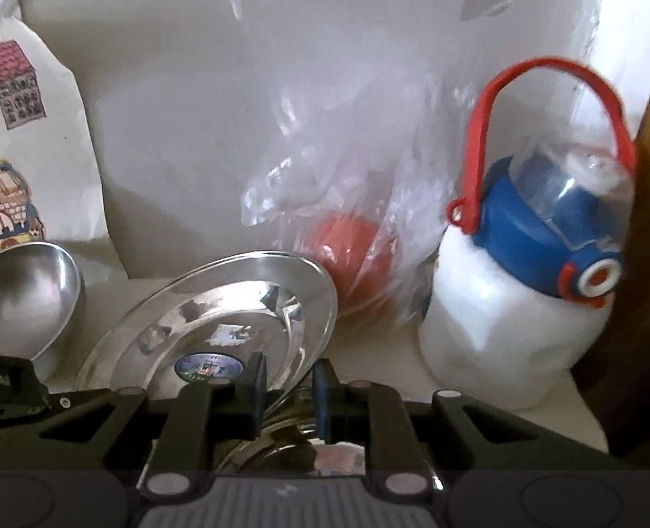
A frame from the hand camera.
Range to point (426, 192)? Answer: Close to 23.6 cm.
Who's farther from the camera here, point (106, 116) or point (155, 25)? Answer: Point (106, 116), it's more distant.
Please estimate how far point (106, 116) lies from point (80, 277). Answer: Roughly 10.6 cm in a straight line.
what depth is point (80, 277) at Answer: It's roughly 23.0 cm from the lens.
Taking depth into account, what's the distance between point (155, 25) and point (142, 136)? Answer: About 7.6 cm.
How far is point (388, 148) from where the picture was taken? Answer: Estimated at 23.4 cm.
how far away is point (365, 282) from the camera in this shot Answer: 25.0 cm.
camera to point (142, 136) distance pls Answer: It's roughly 23.4 cm from the lens.
